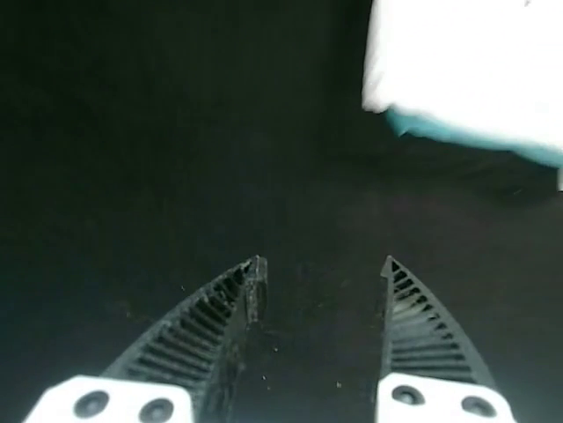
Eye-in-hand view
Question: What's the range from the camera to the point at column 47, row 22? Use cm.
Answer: 23.8 cm

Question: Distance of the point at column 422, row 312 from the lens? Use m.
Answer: 0.101 m

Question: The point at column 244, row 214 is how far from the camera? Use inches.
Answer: 9.4 in

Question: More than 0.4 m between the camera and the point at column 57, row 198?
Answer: no

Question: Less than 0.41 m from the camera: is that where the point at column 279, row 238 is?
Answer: yes

